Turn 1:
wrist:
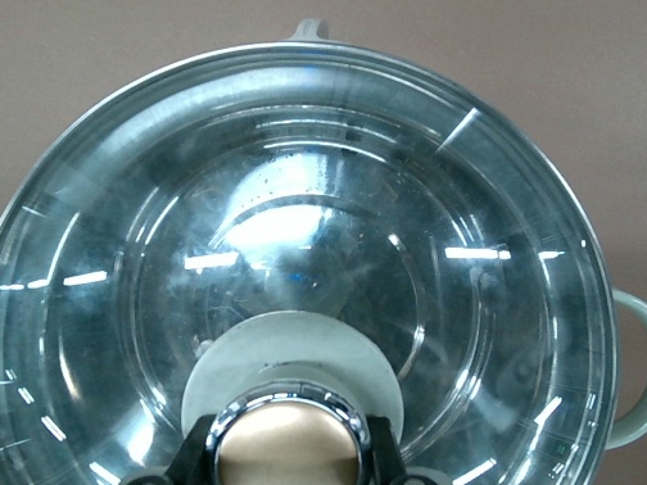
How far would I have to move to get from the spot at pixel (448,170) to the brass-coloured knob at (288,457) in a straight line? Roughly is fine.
Around 13cm

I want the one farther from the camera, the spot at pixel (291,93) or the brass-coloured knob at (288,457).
The spot at pixel (291,93)

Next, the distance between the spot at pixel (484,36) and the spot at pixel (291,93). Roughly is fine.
Around 18cm

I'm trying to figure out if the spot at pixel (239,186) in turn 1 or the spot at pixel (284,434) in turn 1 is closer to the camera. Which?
The spot at pixel (284,434) in turn 1

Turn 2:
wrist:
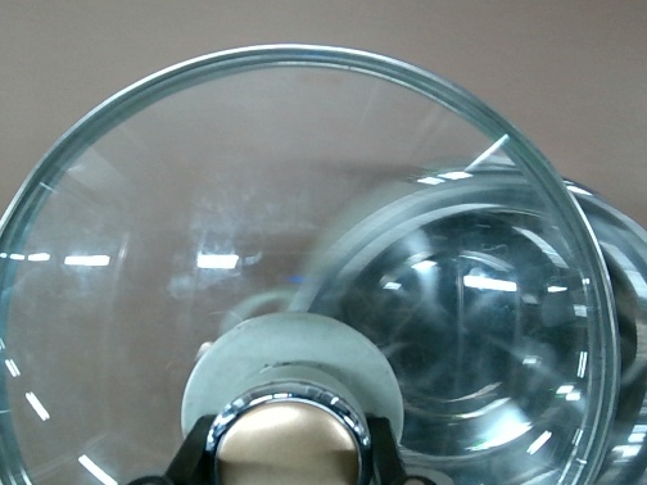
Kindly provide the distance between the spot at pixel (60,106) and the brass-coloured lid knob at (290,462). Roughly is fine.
Around 37cm

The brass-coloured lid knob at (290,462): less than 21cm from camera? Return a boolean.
True

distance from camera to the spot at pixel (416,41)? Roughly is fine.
Around 38cm

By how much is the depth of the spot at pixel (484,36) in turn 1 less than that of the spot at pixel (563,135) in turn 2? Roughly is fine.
9cm

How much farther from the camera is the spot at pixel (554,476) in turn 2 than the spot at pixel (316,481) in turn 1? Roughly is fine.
6cm

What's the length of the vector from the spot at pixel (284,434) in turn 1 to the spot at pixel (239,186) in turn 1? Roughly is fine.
Around 11cm

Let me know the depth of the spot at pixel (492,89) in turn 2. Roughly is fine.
Around 39cm

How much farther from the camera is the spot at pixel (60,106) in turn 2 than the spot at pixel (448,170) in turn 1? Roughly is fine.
19cm

